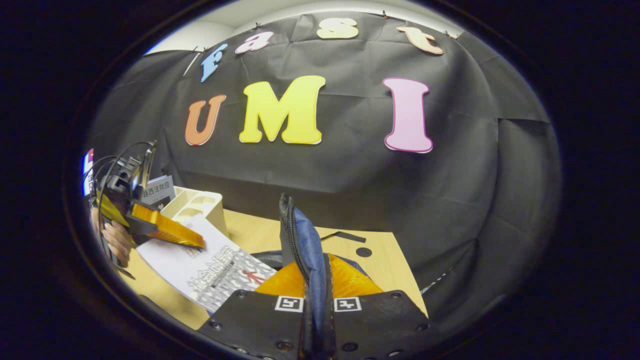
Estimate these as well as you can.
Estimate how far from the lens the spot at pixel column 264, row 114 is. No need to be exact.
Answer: 54 centimetres
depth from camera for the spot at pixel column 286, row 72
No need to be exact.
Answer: 47 centimetres
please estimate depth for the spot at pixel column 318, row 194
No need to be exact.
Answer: 57 centimetres
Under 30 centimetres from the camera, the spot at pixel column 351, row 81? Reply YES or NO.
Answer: NO
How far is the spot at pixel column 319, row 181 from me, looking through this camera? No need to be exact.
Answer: 55 centimetres
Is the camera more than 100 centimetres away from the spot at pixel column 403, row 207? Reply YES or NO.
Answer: NO
